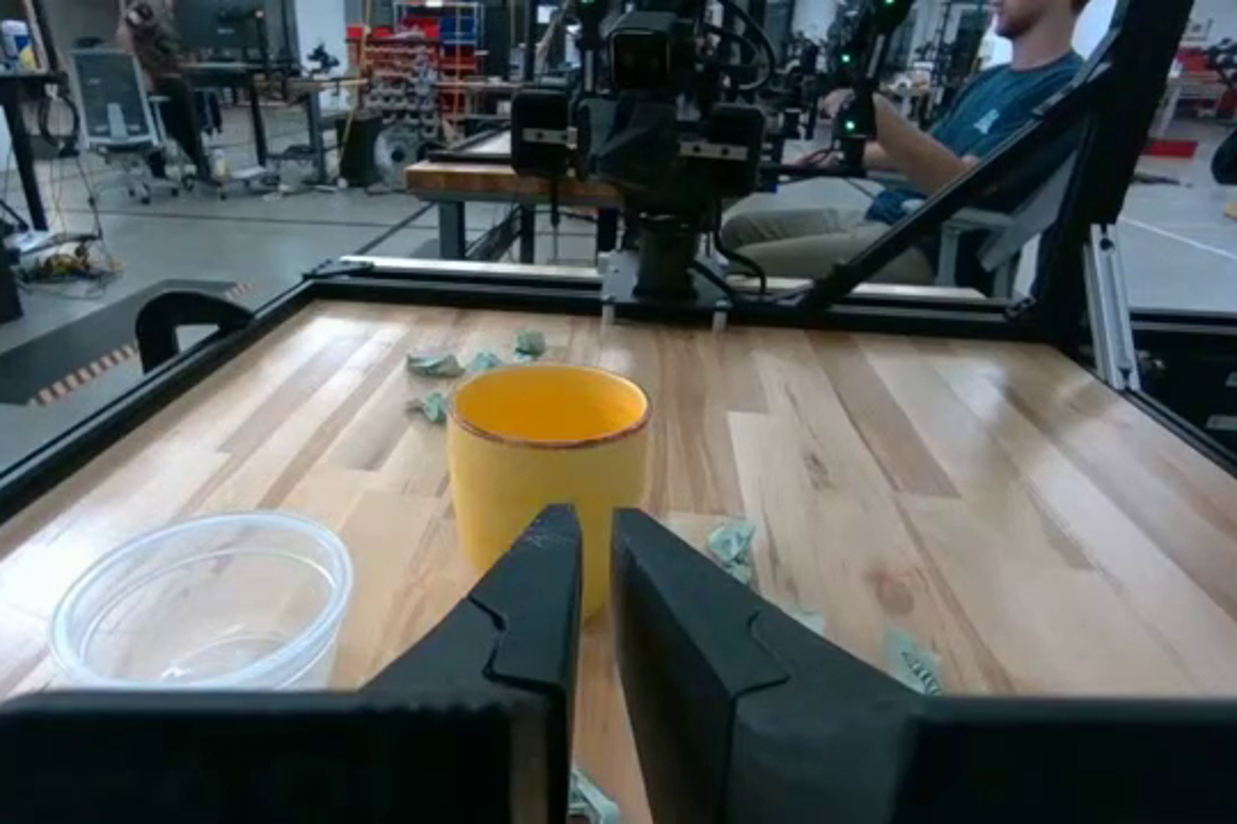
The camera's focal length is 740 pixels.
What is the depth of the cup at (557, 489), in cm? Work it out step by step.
Physical size ≈ 7.8 cm
Edge pixels: (452, 486), (642, 493)
Size in pixels = √((642 − 452)² + (493 − 486)²) = 190 px
Distance = focal length × physical size / size in pixels = 740 × 7.8 / 190 = 30.4 cm
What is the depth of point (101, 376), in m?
2.659
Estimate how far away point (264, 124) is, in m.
4.668
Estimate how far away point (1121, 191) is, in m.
0.624
